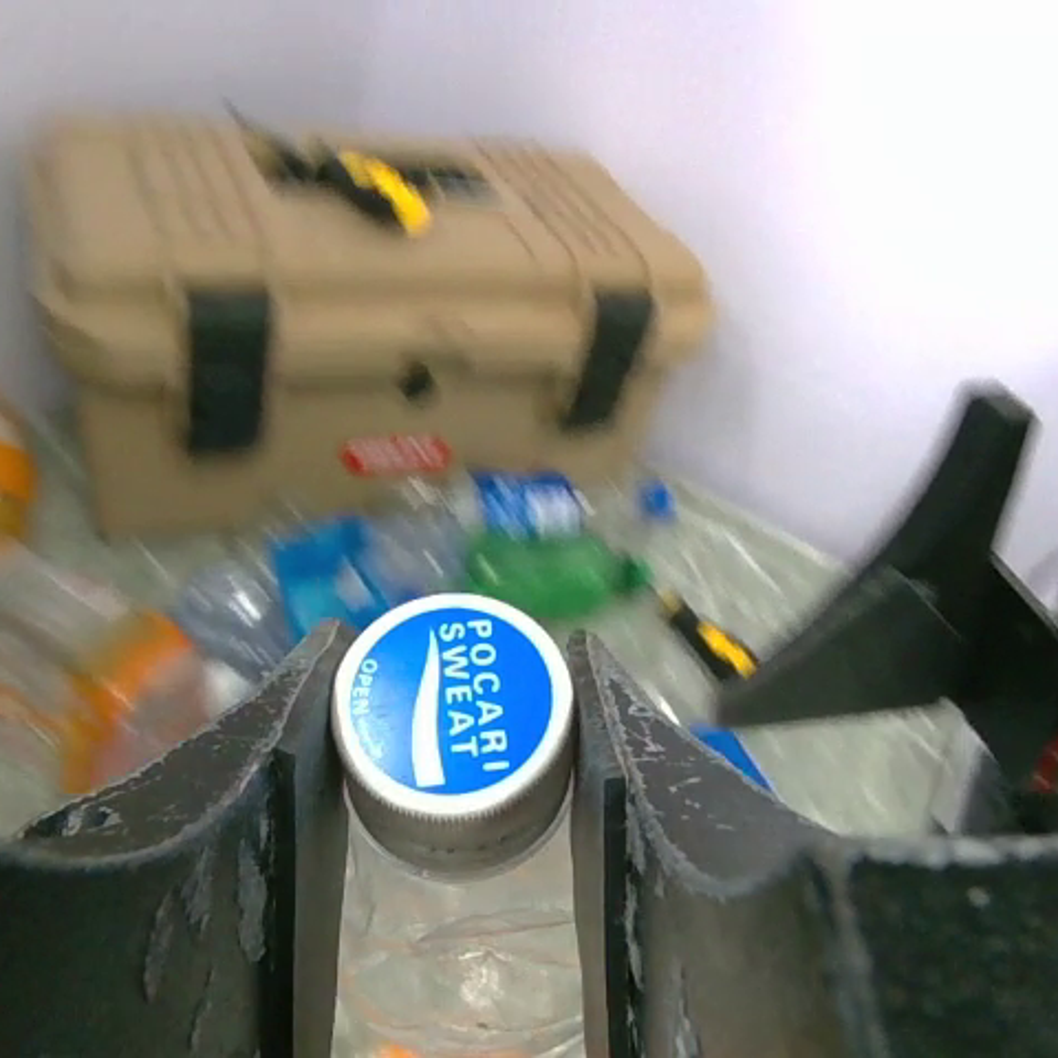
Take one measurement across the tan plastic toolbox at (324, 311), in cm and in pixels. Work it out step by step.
Real span: about 42.4 cm
Edge pixels: (47, 331), (705, 286)
Apparent span = sqrt((705 - 47)^2 + (331 - 286)^2) = 660 px
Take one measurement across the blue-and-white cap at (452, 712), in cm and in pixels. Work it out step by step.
Real span: about 3.3 cm
Edge pixels: (452, 594), (452, 871)
Apparent span = 871 - 594 = 277 px
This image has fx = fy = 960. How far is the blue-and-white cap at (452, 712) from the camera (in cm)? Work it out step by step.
Distance = focal length * real span / apparent span = 960 * 3.3 / 277 = 11.4 cm
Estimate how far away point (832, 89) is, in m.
0.690
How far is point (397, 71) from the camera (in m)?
0.858
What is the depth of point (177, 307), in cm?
51.5
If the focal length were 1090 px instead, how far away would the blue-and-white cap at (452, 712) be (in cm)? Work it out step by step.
Distance = focal length * real span / apparent span = 1090 * 3.3 / 277 = 13.0 cm
